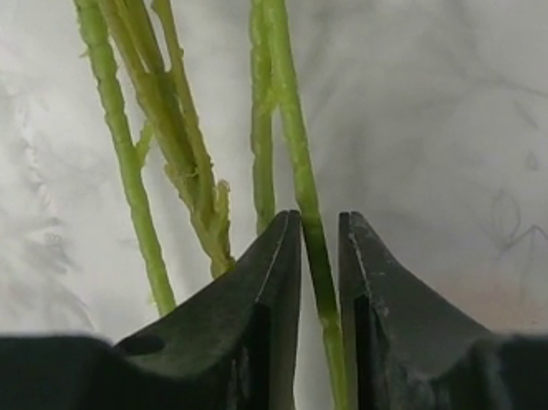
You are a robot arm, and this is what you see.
Between the spot at pixel (244, 35) and the spot at pixel (528, 154), what's the distance? Give it in millimeters. Answer: 79 mm or so.
what is distance of the spot at pixel (528, 154) to the camera
Give it in millimeters. Answer: 142 mm from the camera.
What's the depth of the spot at pixel (533, 119) in this frame? Give it in millimeters. Answer: Roughly 141 mm from the viewpoint.
How far away does the spot at pixel (340, 171) sit from the point where this was shot? Give it in millimeters. Answer: Roughly 161 mm from the viewpoint.
The spot at pixel (244, 35) and the spot at pixel (490, 228): which is further from the camera? Answer: The spot at pixel (244, 35) lies farther out.
How much distance separates the camera from the spot at pixel (345, 194)? Give it in millimeters. Answer: Maybe 161 mm.
Could you estimate how far the spot at pixel (191, 263) is from the camera? Give it in millimeters. Answer: 181 mm from the camera.
